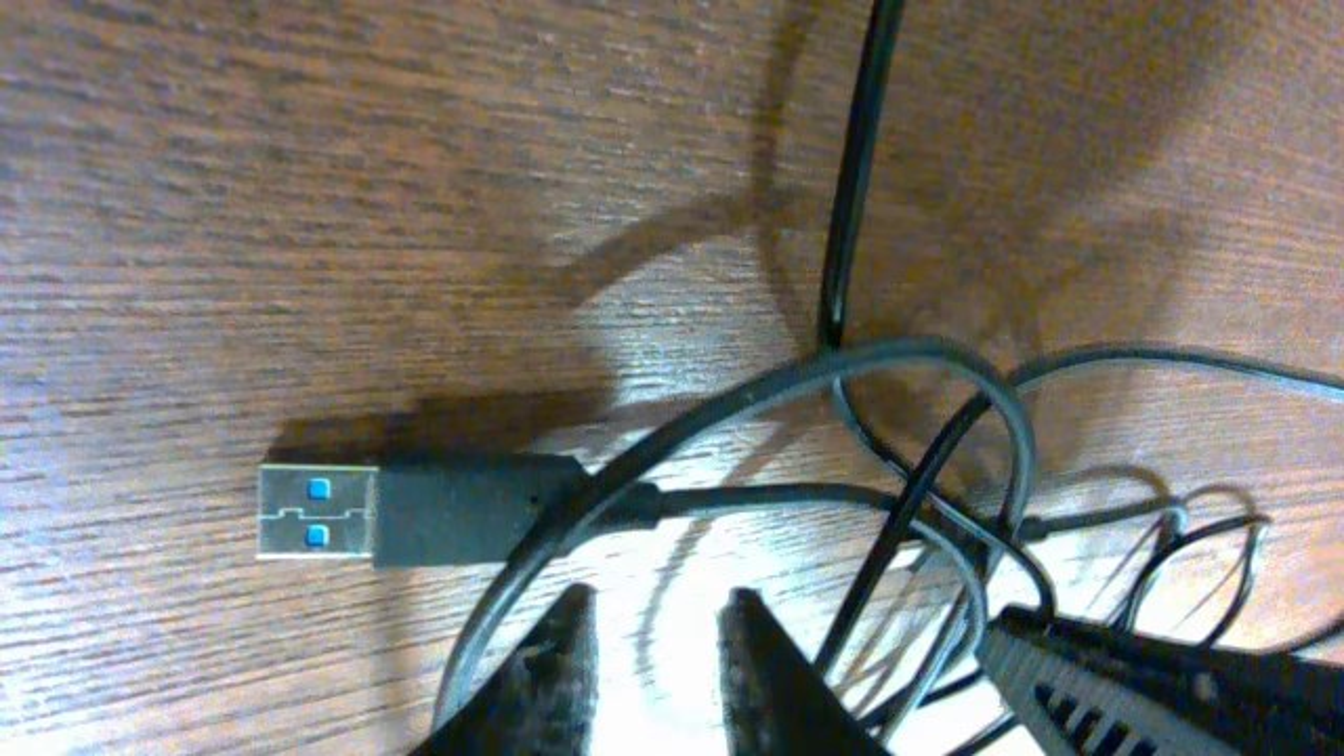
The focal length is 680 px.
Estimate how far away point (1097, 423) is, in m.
0.16
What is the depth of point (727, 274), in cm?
9.5
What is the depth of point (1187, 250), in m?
0.14
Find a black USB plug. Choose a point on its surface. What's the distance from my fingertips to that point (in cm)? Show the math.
Where the fingertips would meet: at (666, 621), depth ≈ 9.5 cm
Black USB plug: at (416, 513), depth ≈ 8.8 cm
Forward = object depth - fingertip depth = 8.8 - 9.5 = -0.7 cm
Right of the fingertips ≈ -3.2 cm
Down from the fingertips ≈ -1.6 cm
Straight-line distance = sqrt(forward^2 + right^2 + down^2) = sqrt((-0.7)^2 + (-3.2)^2 + (-1.6)^2) = 3.6 cm
